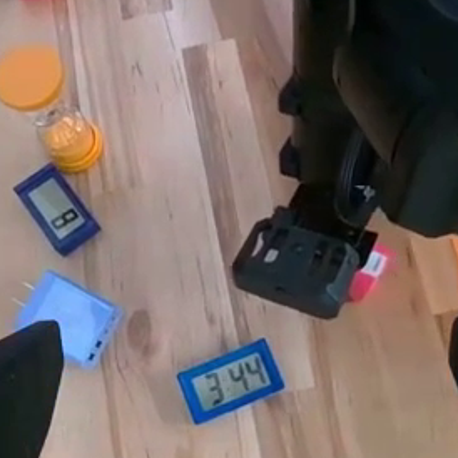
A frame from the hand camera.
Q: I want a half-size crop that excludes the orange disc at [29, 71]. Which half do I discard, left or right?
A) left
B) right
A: A)
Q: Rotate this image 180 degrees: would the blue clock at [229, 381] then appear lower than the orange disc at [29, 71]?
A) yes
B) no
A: B)
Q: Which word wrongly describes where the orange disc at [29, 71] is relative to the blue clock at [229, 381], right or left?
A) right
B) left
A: A)
